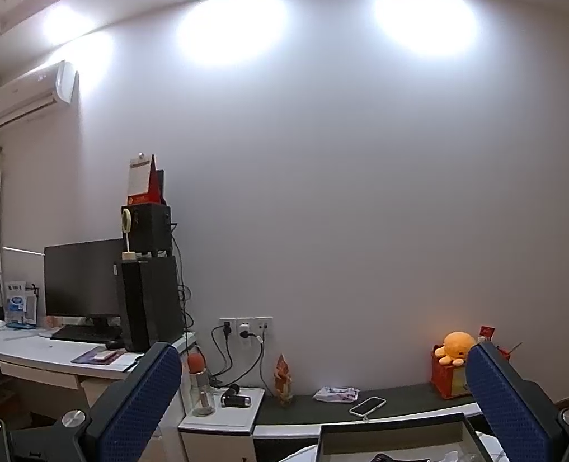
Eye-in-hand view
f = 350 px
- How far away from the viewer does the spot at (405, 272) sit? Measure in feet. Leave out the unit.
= 4.9
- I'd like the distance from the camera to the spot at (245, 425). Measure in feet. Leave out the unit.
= 3.8
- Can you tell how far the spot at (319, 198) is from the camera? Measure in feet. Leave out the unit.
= 5.0
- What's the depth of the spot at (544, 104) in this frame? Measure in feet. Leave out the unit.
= 4.7
